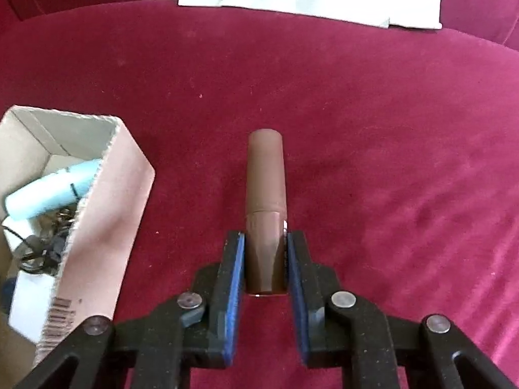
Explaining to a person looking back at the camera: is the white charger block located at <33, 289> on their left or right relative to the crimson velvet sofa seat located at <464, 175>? right
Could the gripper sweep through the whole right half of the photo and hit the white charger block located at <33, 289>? no
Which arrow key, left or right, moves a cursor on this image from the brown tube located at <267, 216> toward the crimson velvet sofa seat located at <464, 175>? right
